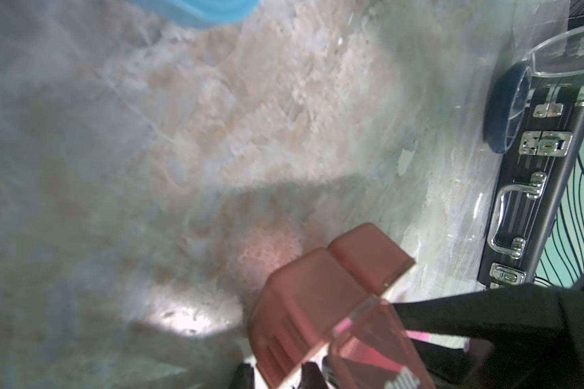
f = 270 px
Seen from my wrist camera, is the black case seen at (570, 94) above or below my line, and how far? 73 mm up.
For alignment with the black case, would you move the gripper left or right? Right.
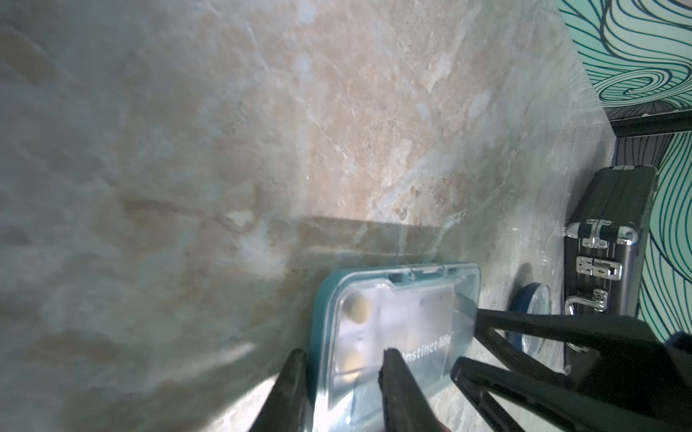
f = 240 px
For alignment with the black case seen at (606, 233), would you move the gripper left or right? Right.
